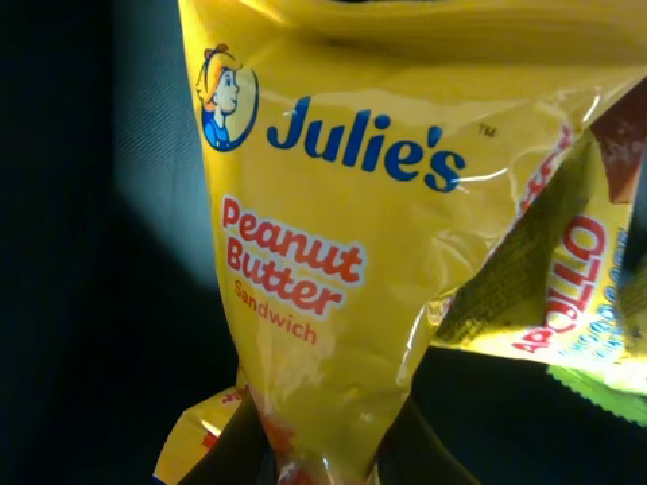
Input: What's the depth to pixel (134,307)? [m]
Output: Approximately 0.155 meters.
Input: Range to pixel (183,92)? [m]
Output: Approximately 0.120 meters.
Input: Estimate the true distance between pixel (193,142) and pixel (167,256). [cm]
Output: Approximately 4.2 centimeters.
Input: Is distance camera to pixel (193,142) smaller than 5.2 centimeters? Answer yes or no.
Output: No.
